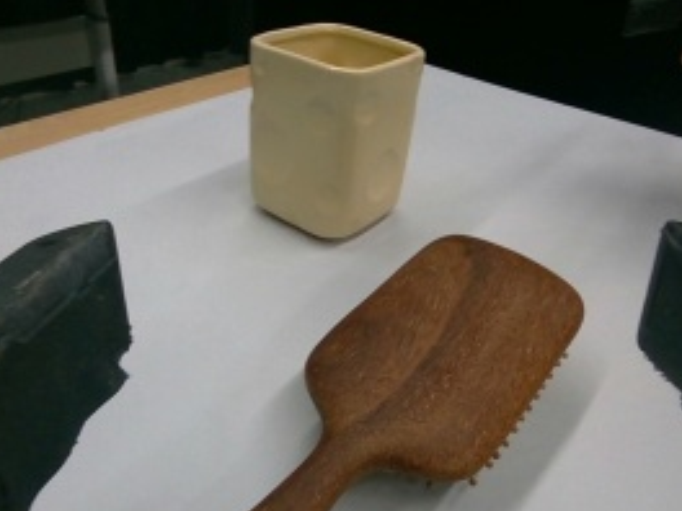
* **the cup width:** 9.5 cm
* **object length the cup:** 13.9 cm
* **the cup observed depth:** 28.6 cm
